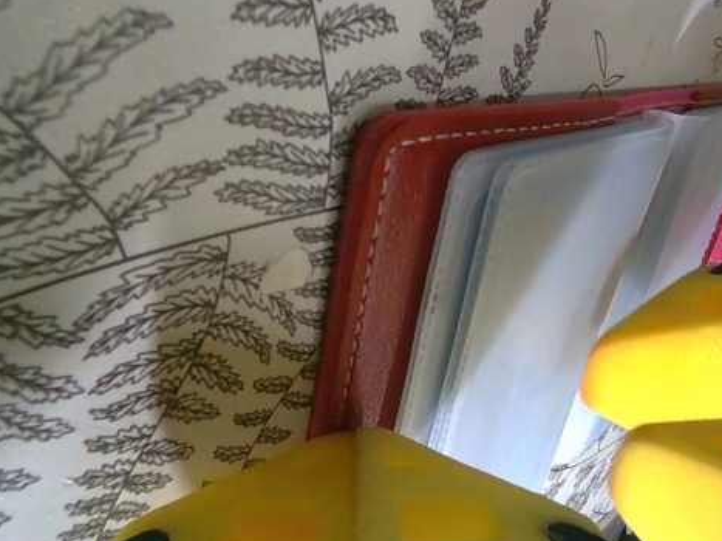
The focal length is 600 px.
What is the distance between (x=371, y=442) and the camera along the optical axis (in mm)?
86

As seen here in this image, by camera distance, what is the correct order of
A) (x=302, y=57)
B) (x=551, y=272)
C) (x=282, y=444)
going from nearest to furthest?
(x=302, y=57), (x=282, y=444), (x=551, y=272)

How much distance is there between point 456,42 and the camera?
76mm

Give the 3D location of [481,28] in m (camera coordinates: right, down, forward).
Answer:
(0.016, -0.032, 0.078)

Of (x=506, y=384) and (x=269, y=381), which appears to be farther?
(x=506, y=384)

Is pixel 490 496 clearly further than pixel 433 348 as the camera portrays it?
No

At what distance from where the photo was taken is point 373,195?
0.073 metres

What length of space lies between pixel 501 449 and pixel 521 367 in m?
0.024

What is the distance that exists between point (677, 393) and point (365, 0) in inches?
3.90

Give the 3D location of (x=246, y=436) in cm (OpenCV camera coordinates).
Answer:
(-1.5, 2.2, 8.1)

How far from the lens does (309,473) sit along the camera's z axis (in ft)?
0.254

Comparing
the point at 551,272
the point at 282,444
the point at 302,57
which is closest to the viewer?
the point at 302,57

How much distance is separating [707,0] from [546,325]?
7.7 cm

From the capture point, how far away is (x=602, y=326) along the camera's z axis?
0.145 meters

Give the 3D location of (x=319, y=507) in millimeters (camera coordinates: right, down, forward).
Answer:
(-5, 27, 69)

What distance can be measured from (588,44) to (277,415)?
7.7cm

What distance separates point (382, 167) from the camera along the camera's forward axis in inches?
2.81

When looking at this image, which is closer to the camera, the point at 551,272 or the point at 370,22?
the point at 370,22

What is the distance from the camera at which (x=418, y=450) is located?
0.084 meters

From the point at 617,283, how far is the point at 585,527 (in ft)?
0.287

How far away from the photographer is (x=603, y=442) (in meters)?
0.236

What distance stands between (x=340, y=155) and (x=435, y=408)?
0.172ft

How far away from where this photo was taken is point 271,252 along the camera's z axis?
0.227 feet
